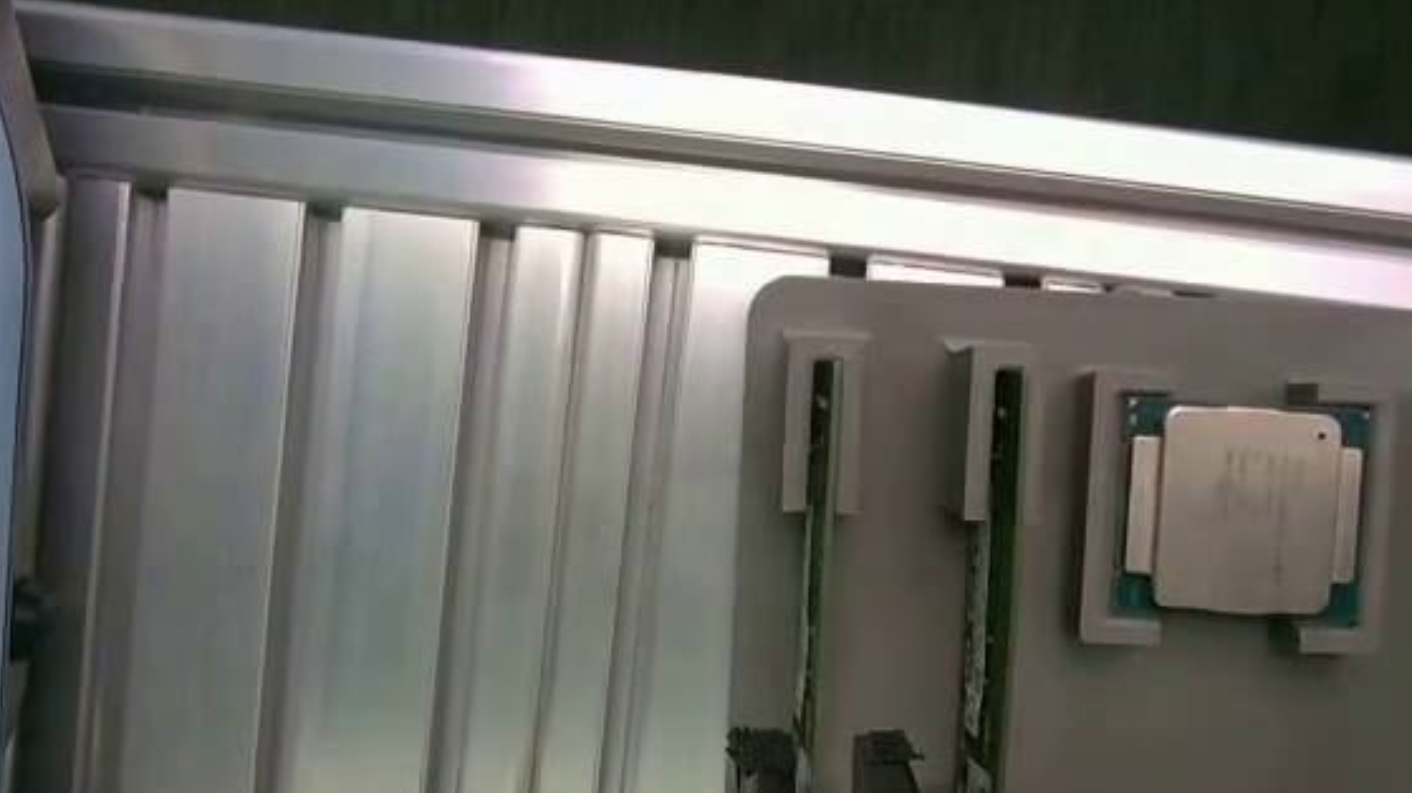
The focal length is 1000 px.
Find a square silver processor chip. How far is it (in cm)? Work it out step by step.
Pixel: (1246, 476)
Edges: (1240, 611), (1254, 409)
Size in pixels = sqrt((1254 - 1240)^2 + (611 - 409)^2) = 202 px
Actual size ≈ 4.2 cm
Depth = focal length * actual size / size in pixels = 1000 * 4.2 / 202 = 20.8 cm
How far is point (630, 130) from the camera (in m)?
0.223
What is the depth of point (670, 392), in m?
0.225
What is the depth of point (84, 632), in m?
0.224
